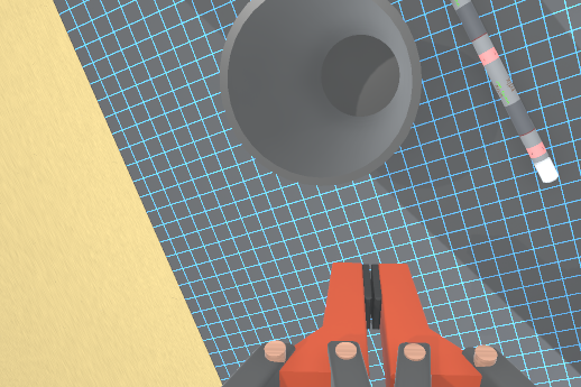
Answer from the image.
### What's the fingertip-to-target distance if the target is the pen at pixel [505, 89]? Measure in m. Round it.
Approx. 0.15 m.

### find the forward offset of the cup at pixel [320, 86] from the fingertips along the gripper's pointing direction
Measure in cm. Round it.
Approx. 14 cm.

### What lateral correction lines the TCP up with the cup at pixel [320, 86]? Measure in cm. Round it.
Left: 2 cm.

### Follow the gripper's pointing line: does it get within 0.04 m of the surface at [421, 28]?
No.

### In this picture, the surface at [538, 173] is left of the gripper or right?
Right.

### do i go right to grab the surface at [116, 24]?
No.

